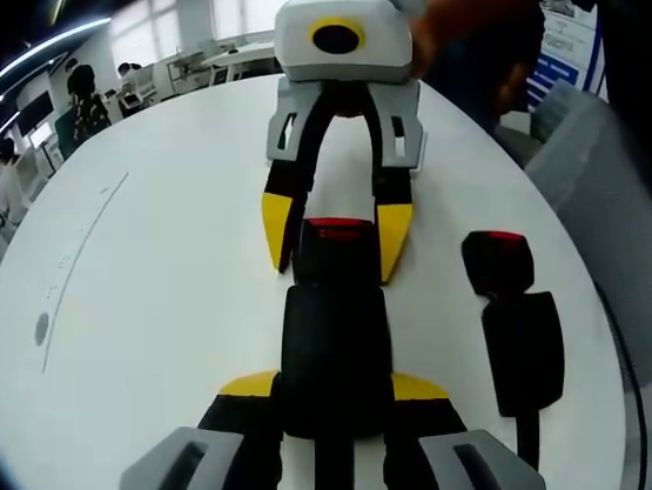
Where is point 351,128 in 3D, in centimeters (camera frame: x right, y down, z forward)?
(3.3, -15.2, 29.9)

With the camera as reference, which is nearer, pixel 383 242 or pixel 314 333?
pixel 314 333

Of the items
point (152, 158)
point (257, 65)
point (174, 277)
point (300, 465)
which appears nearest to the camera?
point (300, 465)

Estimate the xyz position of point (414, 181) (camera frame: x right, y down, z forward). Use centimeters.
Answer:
(8.5, -6.2, 22.7)

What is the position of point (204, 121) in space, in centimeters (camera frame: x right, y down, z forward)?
(-21.0, -21.6, 35.8)

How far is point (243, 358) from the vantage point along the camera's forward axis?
128 millimetres

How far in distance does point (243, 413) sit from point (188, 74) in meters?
4.11

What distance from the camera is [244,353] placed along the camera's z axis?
5.13 inches

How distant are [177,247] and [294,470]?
0.599 feet

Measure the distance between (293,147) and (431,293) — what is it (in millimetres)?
129

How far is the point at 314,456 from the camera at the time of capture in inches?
3.66

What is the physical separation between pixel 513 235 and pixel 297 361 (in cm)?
16.8

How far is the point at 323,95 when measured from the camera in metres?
0.15

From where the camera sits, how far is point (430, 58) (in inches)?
5.51

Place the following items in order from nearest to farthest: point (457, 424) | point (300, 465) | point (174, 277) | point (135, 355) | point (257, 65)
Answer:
1. point (457, 424)
2. point (300, 465)
3. point (135, 355)
4. point (174, 277)
5. point (257, 65)

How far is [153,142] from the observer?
33.6 centimetres

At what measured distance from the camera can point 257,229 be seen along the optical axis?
190 mm

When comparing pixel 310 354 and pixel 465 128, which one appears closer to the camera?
pixel 310 354

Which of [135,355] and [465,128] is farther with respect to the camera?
[465,128]

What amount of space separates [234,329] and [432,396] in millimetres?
117

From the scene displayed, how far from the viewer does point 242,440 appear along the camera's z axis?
5.4 centimetres

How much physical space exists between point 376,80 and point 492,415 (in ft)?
0.72

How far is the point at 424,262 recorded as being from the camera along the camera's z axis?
0.17 meters
